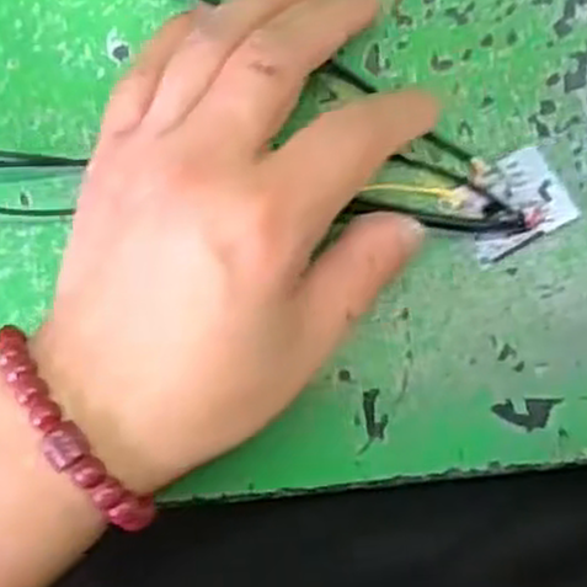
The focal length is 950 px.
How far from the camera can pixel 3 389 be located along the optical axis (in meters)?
0.24

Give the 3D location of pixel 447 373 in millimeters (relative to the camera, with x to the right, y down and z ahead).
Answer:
(46, 23, 297)

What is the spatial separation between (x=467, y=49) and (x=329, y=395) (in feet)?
0.36

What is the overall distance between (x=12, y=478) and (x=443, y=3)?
17.9 cm

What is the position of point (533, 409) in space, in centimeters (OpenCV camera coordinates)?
(7.1, 3.4, 29.9)

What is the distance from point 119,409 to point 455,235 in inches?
4.50

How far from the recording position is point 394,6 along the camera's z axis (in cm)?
28.0

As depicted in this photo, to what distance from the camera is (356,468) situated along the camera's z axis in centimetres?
30.1

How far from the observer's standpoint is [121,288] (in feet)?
0.79

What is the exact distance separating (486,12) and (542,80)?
0.03 m

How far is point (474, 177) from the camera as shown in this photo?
0.29 m

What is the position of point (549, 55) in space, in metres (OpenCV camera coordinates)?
(0.074, -0.070, 0.282)

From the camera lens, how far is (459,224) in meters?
0.29

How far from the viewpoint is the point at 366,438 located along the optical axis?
29.9 centimetres

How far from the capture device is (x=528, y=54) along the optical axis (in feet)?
0.93

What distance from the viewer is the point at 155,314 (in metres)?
0.23
